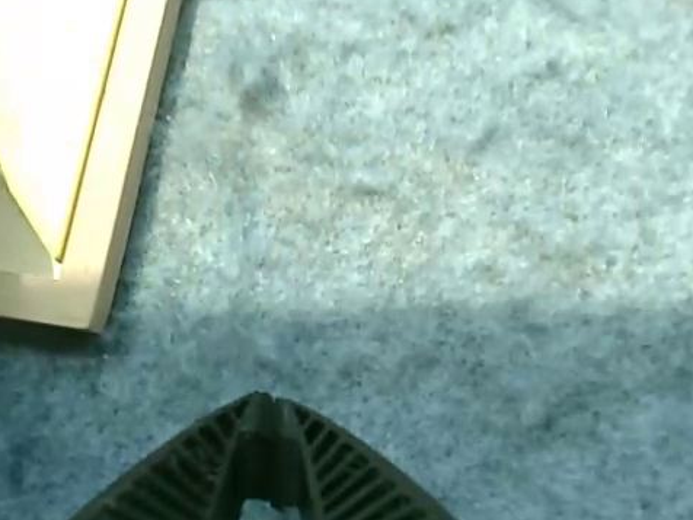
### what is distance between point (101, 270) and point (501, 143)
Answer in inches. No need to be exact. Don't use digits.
four inches

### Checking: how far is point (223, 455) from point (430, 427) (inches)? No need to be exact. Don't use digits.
two inches

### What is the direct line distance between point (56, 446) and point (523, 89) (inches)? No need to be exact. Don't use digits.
five inches

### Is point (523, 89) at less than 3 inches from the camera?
nope

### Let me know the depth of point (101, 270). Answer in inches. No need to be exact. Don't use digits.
five inches

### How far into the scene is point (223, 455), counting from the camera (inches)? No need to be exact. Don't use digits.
four inches

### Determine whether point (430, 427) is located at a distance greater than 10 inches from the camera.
nope

